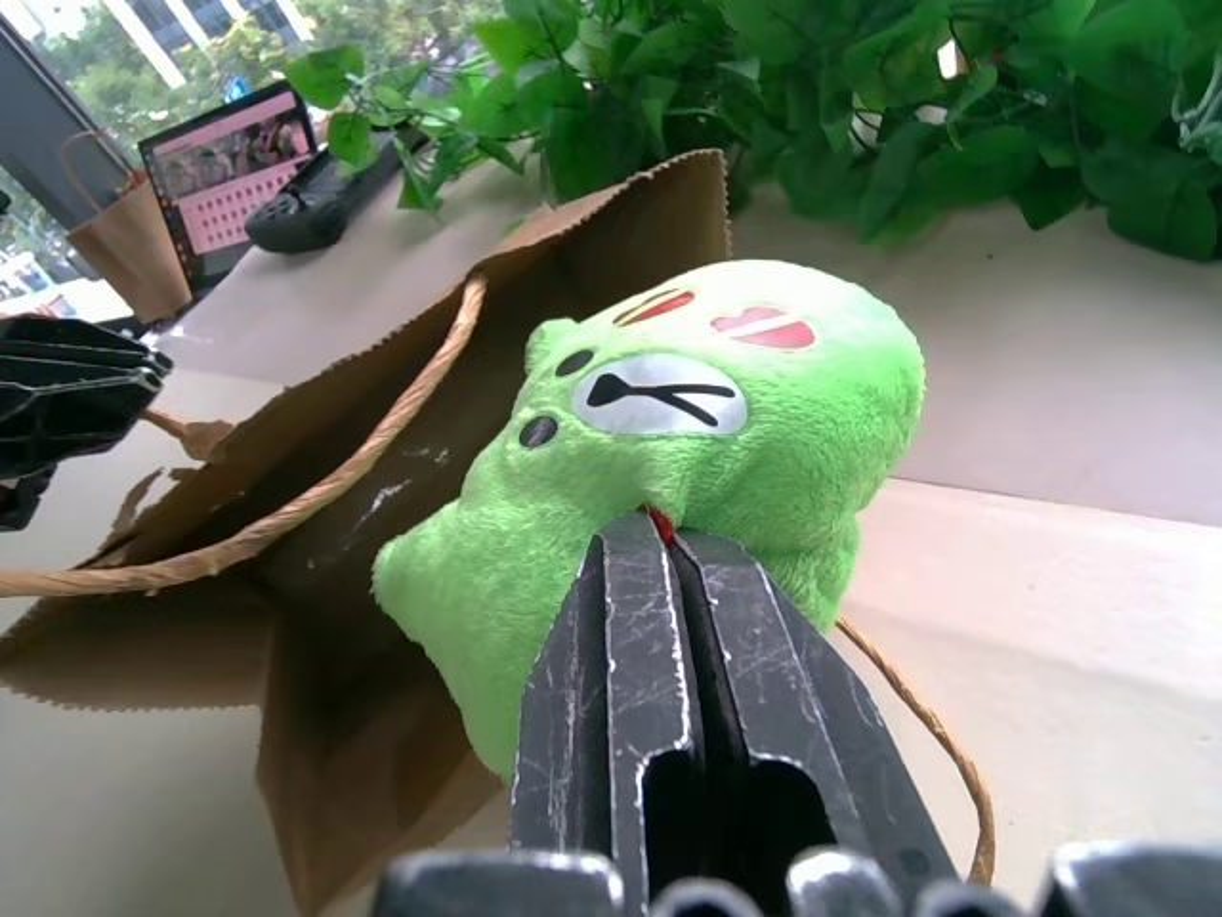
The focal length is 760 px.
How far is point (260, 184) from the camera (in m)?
0.812
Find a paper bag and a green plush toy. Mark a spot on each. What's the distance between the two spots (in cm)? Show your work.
Paper bag: at (125, 239), depth ≈ 93.1 cm
Green plush toy: at (739, 400), depth ≈ 11.4 cm
Difference in the image plane ≈ 67.3 cm
Depth difference = 93.1 − 11.4 = 81.7 cm
Straight-line distance = √(difference in the image plane² + depth difference²) = √(67.3² + 81.7²) = 105.8 cm
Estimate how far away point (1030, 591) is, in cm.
22.5
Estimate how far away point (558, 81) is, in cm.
43.9
